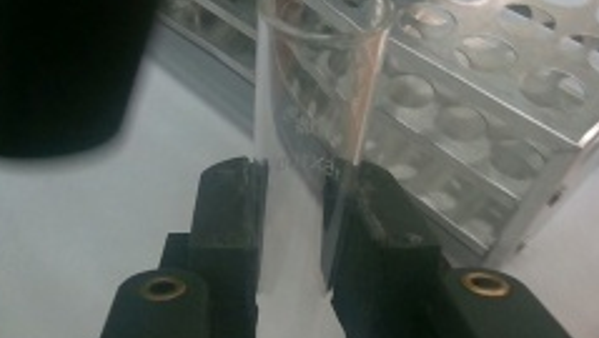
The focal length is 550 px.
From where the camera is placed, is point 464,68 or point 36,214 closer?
point 464,68

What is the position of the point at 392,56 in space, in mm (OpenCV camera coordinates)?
(31, -38, 191)

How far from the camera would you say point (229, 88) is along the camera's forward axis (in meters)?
0.274

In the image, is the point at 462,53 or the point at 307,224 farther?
the point at 462,53

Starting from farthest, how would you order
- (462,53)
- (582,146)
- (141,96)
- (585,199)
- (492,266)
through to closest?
(141,96) > (585,199) > (492,266) > (462,53) > (582,146)

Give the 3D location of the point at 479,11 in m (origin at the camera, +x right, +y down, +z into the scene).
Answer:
(0.060, -0.053, 0.193)

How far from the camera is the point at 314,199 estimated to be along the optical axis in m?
0.087

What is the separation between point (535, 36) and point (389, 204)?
0.406ft

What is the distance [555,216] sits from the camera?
0.231m

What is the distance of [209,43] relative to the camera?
0.276 m

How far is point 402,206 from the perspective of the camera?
88 mm

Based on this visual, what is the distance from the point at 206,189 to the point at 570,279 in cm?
17.3

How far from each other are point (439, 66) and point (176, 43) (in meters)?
0.165

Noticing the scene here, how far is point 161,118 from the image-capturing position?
0.259 meters

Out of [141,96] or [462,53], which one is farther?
[141,96]

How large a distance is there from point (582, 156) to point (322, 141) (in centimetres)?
11.8

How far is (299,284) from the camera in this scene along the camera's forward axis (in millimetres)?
96

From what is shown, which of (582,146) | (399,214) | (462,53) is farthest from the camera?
(462,53)

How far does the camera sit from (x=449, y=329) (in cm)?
7.1

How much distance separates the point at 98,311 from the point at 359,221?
145mm

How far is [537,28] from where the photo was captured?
0.615 ft

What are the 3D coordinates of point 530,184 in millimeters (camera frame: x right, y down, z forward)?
(71, 5, 175)

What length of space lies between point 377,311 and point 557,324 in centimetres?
2.3
